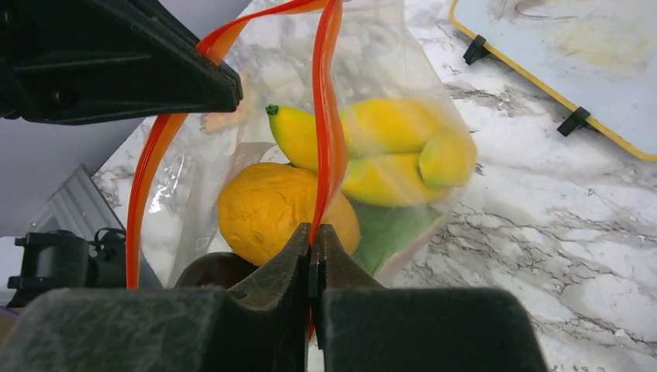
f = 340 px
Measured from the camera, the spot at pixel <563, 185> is 0.350 m away.
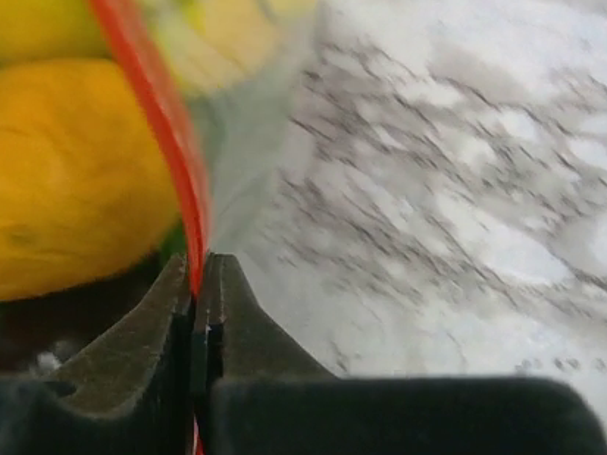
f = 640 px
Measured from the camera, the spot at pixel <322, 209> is 0.343 m away.
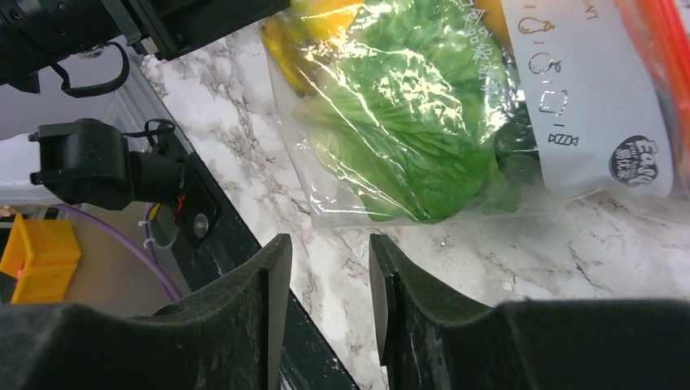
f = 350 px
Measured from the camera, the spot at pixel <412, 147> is 0.179 m away.
